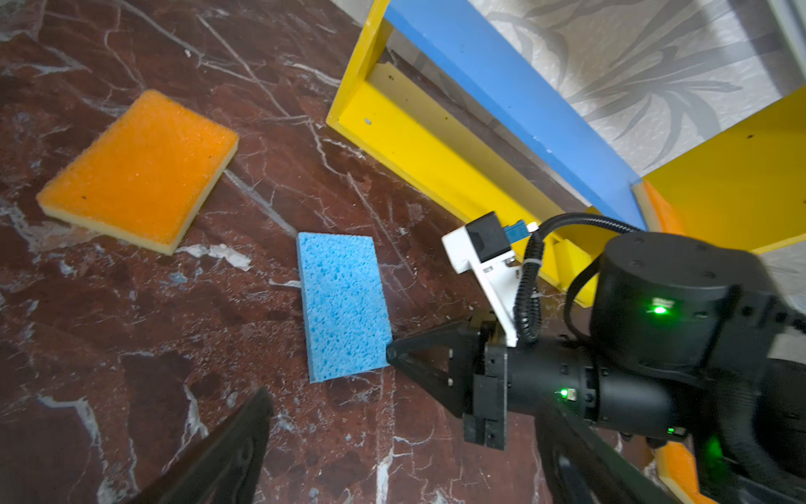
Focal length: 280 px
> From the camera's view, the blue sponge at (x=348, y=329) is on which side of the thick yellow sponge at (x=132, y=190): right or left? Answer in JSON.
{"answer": "right"}
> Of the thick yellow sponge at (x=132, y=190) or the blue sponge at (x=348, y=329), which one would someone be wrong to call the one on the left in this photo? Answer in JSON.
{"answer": "the blue sponge"}
